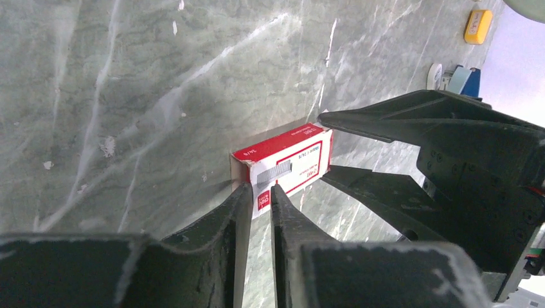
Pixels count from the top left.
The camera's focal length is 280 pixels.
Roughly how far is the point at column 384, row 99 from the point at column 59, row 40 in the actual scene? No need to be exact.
As the crow flies, the point at column 384, row 99 to the point at column 59, row 40 is 26 cm.
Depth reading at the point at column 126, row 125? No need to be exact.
As far as I can tell, the point at column 126, row 125 is 11 cm from the camera.
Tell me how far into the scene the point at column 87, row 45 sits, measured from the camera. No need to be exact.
The image puts the point at column 87, row 45 at a depth of 9 cm.
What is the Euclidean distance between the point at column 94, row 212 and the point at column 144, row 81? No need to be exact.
The point at column 94, row 212 and the point at column 144, row 81 are 6 cm apart.
